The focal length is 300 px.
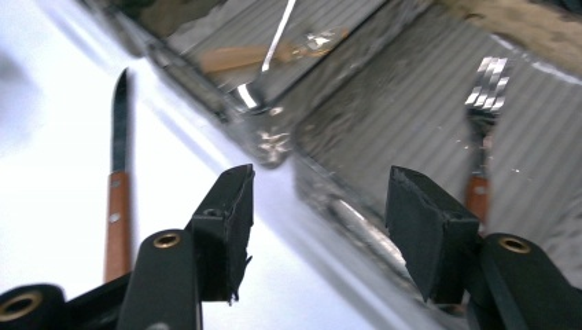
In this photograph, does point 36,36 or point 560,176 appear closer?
point 560,176

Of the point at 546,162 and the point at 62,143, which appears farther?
the point at 62,143

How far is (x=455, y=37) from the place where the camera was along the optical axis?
0.901 ft

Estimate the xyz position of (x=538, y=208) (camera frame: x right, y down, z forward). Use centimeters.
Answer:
(17.2, 3.0, 20.6)

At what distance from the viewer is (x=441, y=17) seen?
0.284 metres

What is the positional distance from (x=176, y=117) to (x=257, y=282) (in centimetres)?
15.2

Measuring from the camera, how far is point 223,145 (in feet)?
0.789

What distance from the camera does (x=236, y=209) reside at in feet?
0.251

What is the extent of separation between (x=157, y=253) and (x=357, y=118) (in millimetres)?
204

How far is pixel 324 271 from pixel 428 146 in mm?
123

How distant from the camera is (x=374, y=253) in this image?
182 mm

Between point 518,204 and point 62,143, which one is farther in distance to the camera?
point 62,143

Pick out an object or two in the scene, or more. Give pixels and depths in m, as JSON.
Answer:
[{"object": "fork", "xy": [482, 96], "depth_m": 0.245}]

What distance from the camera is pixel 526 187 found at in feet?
0.697

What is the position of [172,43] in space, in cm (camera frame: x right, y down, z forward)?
(-11.6, -11.9, 29.0)

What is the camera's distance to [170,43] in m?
0.289

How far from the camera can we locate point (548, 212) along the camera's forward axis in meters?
0.204

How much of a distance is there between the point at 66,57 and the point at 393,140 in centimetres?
32.2
